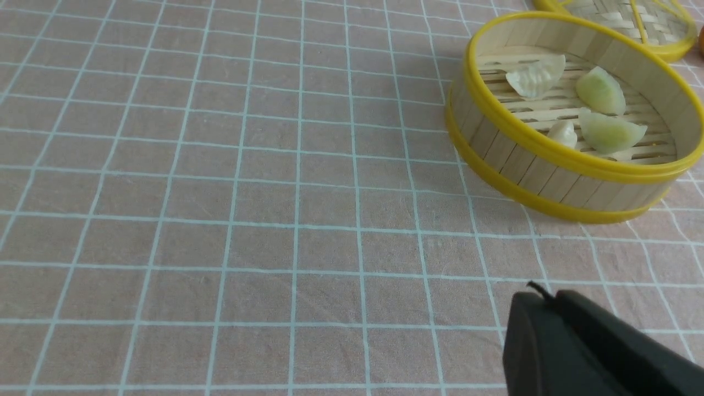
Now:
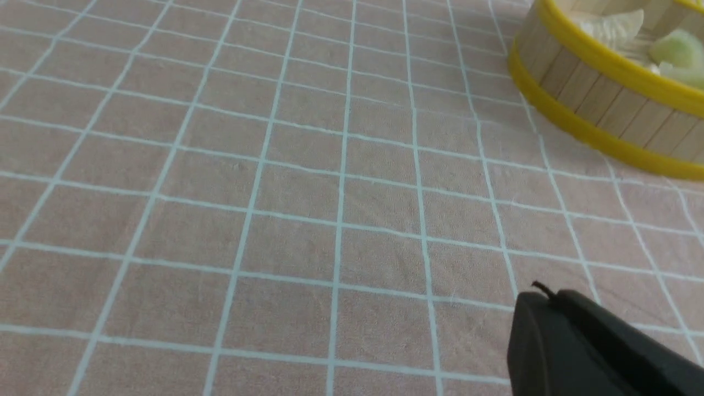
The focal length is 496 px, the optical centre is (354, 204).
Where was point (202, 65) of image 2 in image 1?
[165, 175]
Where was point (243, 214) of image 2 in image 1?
[211, 328]
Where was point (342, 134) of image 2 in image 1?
[293, 227]
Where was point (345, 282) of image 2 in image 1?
[298, 382]
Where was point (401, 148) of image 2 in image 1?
[346, 233]
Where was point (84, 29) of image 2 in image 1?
[57, 150]
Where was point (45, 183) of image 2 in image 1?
[46, 325]
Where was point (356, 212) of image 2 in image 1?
[307, 309]
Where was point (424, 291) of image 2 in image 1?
[364, 380]
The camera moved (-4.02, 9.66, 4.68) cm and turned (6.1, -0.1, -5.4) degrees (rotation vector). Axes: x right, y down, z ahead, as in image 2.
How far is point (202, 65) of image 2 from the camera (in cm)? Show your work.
Same point in image 1: (165, 175)
Lens distortion: small
With the camera's turn undone = (165, 175) rotated by (-6.1, 0.1, 5.4) degrees = (168, 210)
Shift in y = 210 - 65 = 145 px
Pixels from centre = 210 - 204 = 6 px
Depth = (focal length × move down - pixels from centre × move ahead) / shift = (496 × 9.66 - 6 × 4.68) / 145 = (4791.36 - 28.08) / 145 = 4763.28 / 145 = 32.9 cm
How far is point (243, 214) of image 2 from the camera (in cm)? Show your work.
Same point in image 1: (211, 328)
Lens distortion: small
With the camera's turn undone = (211, 328) rotated by (-6.1, 0.1, 5.4) degrees = (194, 371)
Shift in y = 371 - 214 = 157 px
Pixels from centre = 371 - 204 = 167 px
Depth = (focal length × move down - pixels from centre × move ahead) / shift = (496 × 9.66 - 167 × 4.68) / 157 = (4791.36 - 781.56) / 157 = 4009.8 / 157 = 25.5 cm
